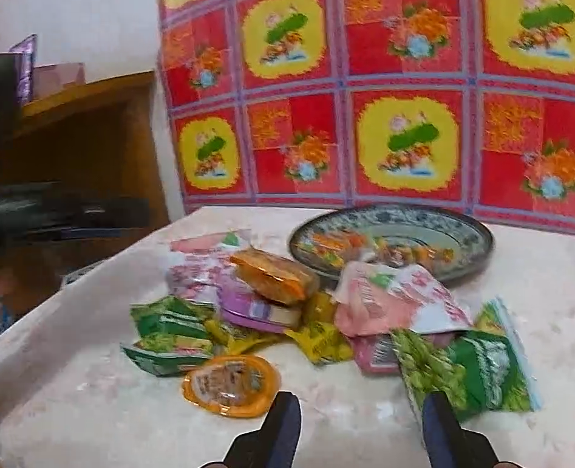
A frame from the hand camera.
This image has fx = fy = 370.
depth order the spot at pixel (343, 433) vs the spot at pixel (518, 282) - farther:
The spot at pixel (518, 282).
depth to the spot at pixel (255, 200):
0.534 metres.
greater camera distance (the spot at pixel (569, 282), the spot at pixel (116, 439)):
The spot at pixel (569, 282).
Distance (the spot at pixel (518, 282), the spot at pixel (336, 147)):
0.271 metres.
